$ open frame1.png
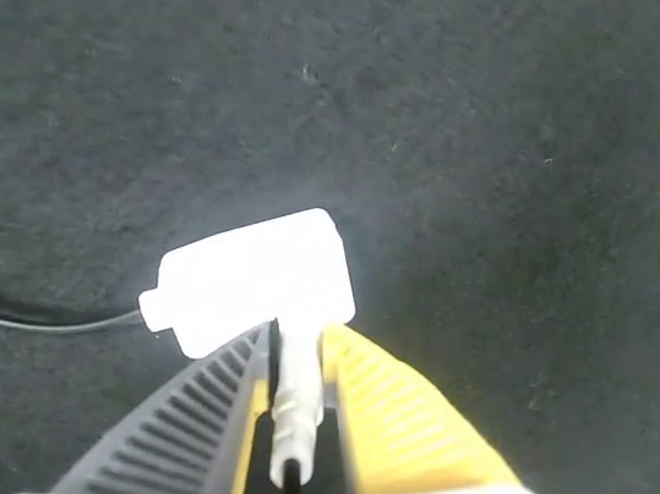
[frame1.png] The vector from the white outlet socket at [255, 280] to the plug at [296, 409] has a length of 4.2 cm.
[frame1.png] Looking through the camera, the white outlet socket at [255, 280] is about 14.5 cm away.
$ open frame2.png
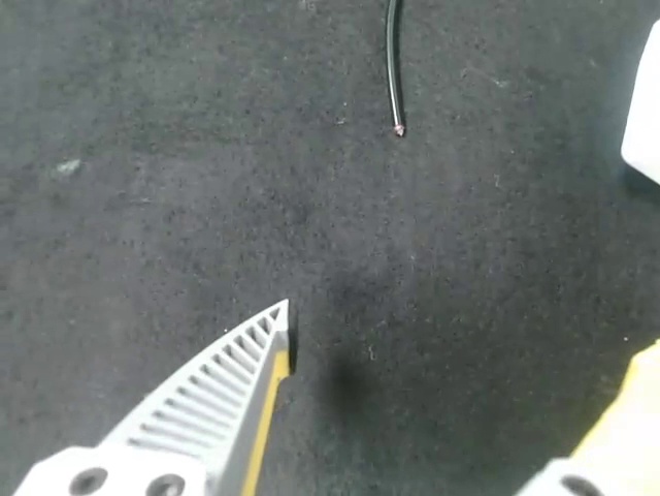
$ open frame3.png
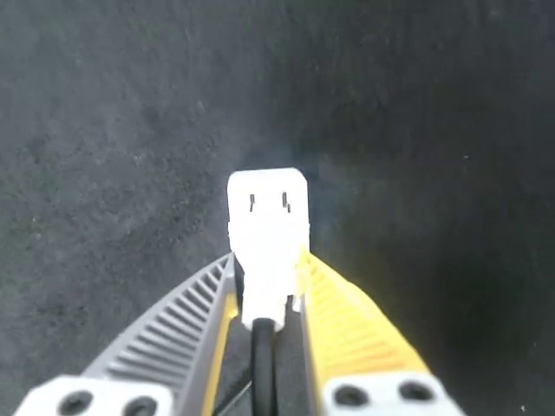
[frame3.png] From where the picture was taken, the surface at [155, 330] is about 9.1 cm away.
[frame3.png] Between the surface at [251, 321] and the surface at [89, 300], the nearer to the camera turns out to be the surface at [251, 321].
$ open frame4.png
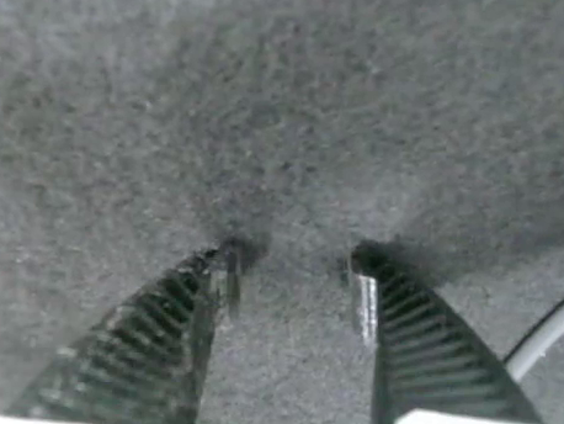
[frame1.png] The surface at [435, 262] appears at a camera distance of 17.7 cm.
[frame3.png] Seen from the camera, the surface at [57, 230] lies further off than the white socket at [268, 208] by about 3.6 cm.
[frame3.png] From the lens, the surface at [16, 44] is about 14.7 cm away.
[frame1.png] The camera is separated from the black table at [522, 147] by 16.9 cm.
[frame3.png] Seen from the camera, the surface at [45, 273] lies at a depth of 17.4 cm.
